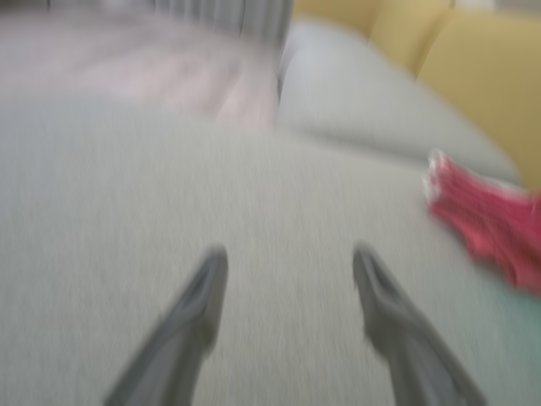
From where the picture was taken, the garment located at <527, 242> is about 26 centimeters away.
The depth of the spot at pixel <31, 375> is 15 centimeters.
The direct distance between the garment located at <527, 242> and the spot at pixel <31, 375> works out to 35 centimeters.
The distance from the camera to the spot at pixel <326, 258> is 25 centimeters.
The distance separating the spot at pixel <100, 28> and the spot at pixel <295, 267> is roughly 270 centimeters.
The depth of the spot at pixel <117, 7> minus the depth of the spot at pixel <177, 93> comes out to 155 centimeters.
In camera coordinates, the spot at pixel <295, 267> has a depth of 24 centimeters.
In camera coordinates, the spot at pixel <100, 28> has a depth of 233 centimeters.
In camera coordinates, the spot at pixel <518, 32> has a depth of 96 centimeters.
